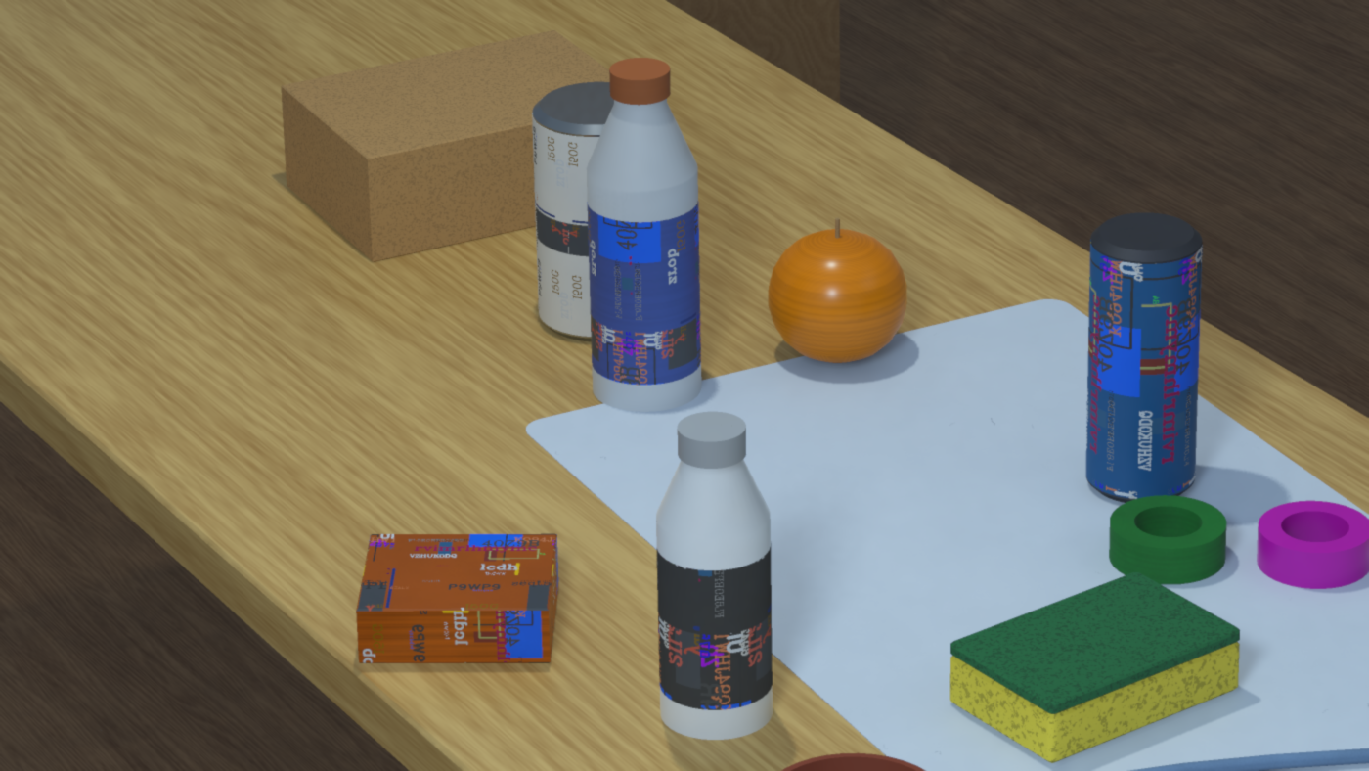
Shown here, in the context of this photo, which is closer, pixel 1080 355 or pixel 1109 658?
pixel 1109 658

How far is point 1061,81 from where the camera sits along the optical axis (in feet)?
15.77

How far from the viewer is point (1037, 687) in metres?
2.16

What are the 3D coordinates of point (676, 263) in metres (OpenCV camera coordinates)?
(-0.004, -0.061, 2.455)

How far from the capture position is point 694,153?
2786 mm

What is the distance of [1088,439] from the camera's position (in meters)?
2.39

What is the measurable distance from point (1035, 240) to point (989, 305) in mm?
89

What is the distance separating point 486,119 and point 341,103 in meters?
0.09

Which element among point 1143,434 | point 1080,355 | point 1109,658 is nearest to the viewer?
point 1109,658

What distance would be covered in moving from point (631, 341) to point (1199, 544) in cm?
32.8

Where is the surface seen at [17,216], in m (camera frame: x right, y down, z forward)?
(-0.368, -0.093, 2.722)

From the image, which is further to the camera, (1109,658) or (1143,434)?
(1143,434)

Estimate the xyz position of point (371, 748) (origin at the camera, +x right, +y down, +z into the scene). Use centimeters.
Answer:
(-23.2, 26.9, 365.6)

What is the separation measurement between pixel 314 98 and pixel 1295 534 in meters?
0.66

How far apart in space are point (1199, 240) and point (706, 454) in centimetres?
32.7

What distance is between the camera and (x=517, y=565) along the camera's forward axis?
2278 mm

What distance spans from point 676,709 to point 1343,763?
294 millimetres

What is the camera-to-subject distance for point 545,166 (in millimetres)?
2529

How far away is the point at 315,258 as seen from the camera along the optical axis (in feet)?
8.74

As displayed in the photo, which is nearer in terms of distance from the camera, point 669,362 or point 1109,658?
point 1109,658

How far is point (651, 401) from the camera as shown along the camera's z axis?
2483 millimetres

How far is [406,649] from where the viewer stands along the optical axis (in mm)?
2250

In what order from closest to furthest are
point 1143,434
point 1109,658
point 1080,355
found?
1. point 1109,658
2. point 1143,434
3. point 1080,355
